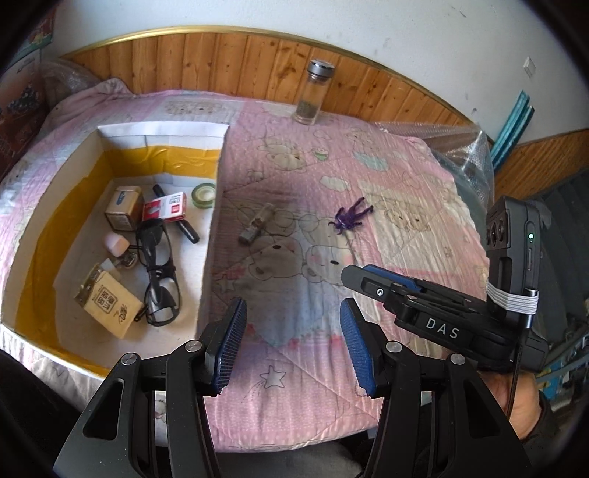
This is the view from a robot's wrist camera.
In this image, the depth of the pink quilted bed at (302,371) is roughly 24.0 centimeters.
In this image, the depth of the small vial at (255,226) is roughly 32.9 centimeters.
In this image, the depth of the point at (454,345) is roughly 9.1 centimeters.
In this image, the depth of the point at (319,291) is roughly 30.6 centimeters.
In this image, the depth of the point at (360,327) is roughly 9.1 centimeters.
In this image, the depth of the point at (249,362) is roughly 23.2 centimeters.
